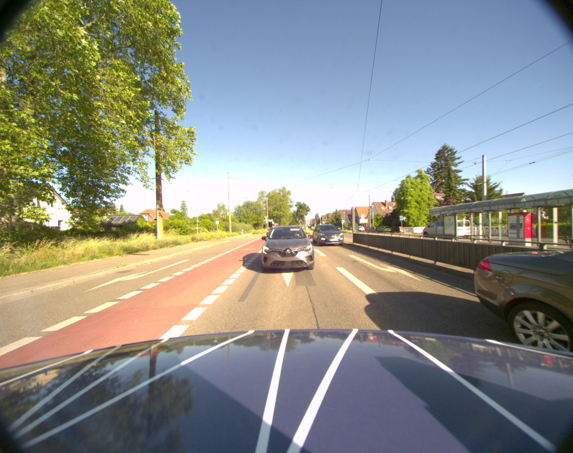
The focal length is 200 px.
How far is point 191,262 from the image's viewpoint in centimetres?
1000

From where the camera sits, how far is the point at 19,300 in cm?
497

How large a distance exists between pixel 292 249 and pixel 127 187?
11.1 m

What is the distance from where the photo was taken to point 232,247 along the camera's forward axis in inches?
661

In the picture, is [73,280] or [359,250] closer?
[73,280]

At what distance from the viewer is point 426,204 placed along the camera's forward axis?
4063 centimetres

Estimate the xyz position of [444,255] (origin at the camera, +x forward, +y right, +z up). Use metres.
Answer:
(6.44, 5.01, -0.85)

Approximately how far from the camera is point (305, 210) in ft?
204

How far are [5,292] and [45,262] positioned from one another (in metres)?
3.21

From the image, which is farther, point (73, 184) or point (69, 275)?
point (73, 184)

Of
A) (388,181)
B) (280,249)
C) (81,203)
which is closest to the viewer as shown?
(280,249)

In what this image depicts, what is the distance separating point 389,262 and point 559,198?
923 cm

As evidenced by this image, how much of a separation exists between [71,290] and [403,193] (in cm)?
4650

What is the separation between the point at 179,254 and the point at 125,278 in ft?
18.3

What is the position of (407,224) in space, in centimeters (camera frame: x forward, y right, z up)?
(4101, 2445, 91)

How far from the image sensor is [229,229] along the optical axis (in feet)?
109

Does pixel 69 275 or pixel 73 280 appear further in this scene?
pixel 69 275

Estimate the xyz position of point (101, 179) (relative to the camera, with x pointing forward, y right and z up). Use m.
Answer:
(11.04, -10.23, 2.72)

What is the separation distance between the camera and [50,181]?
7848 millimetres

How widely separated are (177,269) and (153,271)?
35.5 inches

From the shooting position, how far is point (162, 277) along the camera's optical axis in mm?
7059

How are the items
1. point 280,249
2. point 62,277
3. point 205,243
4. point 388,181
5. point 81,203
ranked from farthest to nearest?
point 388,181, point 205,243, point 81,203, point 62,277, point 280,249

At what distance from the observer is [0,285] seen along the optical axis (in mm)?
6046
